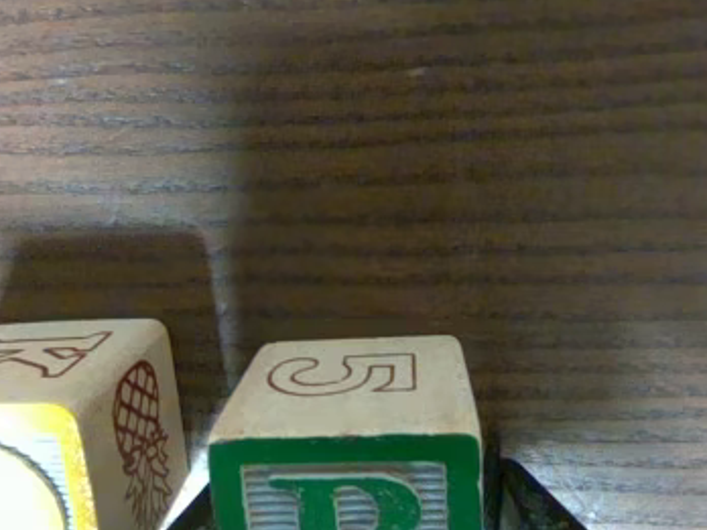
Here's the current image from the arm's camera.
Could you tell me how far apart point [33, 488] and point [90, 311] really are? A straight line from point [33, 488] to point [90, 311] would be 0.033 m long.
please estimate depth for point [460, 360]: Looking through the camera, point [460, 360] is about 0.088 m away.
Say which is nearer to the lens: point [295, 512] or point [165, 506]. Between point [165, 506] and point [295, 512], the nearer to the camera turns out to be point [295, 512].
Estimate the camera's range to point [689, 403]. The depth of point [689, 403] is 0.097 m.
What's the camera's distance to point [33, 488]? By my estimate, point [33, 488] is 0.073 m from the camera.
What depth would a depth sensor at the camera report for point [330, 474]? The distance from the camera to point [330, 474] comes out to 0.070 m.
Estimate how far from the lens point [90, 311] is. From the lens, point [90, 311] is about 0.100 m away.
